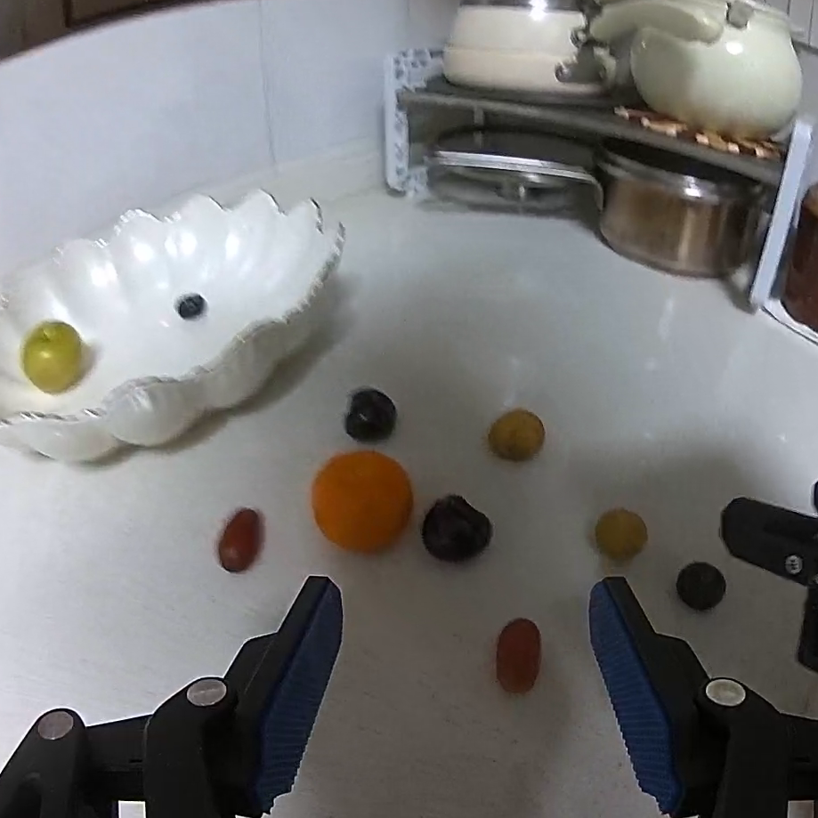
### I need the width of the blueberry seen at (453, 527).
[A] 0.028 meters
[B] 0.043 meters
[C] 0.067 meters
A

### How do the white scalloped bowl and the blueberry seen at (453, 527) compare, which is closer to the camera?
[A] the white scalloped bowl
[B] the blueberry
B

